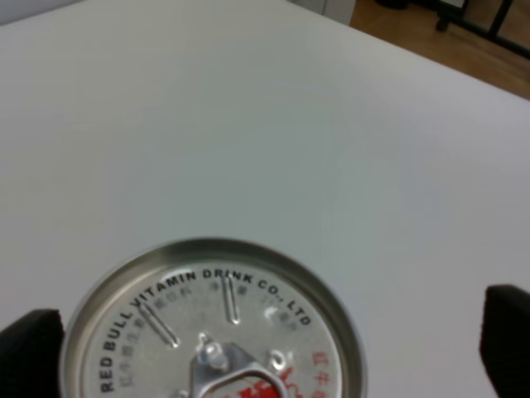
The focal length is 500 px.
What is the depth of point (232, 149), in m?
0.284
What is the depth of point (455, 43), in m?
2.070
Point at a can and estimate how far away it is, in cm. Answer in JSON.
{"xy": [215, 323], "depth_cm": 10.2}
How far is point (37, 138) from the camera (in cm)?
26.4
